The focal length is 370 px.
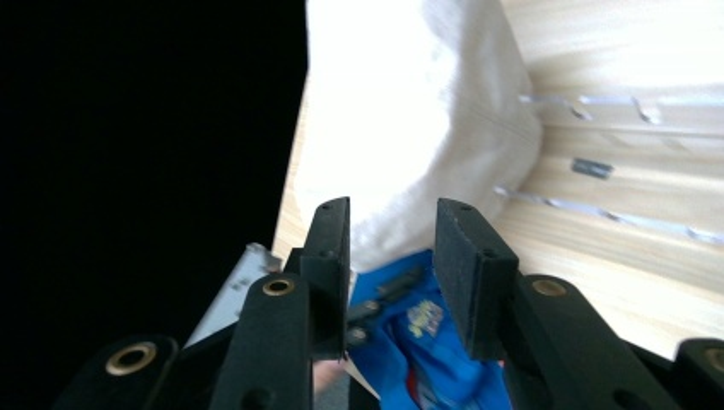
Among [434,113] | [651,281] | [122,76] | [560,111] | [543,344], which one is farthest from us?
[122,76]

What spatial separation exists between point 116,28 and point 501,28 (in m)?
0.964

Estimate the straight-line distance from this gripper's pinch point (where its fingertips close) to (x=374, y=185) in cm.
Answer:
11.1

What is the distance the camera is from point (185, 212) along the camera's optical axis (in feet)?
3.553

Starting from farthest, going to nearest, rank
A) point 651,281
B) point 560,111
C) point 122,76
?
1. point 122,76
2. point 560,111
3. point 651,281

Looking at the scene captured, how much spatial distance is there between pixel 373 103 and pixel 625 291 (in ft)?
0.695

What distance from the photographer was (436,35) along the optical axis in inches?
8.28

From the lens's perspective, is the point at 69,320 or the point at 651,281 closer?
the point at 651,281

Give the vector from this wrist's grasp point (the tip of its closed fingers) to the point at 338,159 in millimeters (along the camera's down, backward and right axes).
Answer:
(-35, -128, -23)

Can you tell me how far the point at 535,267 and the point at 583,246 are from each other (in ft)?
0.129

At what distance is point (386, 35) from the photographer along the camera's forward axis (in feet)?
0.729

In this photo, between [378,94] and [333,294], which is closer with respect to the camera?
[333,294]

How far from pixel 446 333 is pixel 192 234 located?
0.982m

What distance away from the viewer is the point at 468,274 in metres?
0.079

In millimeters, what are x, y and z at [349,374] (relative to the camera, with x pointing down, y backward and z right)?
(209, -453, -15)

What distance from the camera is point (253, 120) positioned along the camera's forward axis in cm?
113.8

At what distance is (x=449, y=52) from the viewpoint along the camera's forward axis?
0.209 meters

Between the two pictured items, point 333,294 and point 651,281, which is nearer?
point 333,294

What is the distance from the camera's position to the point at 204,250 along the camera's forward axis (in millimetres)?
1149

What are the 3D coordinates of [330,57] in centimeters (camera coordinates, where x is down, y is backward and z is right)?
(-9.9, -24.9, -2.1)

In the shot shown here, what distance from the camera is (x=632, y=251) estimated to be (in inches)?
9.81

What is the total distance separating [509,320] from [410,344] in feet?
1.008

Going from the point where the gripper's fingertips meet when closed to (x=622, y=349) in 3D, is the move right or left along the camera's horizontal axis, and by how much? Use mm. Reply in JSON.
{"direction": "right", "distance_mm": 30}

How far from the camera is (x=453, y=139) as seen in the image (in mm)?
211

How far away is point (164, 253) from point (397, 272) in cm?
100.9

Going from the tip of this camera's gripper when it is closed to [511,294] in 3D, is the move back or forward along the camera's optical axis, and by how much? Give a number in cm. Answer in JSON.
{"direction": "back", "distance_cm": 3.8}

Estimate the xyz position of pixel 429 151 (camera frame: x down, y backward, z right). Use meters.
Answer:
(-0.030, -0.210, 0.039)
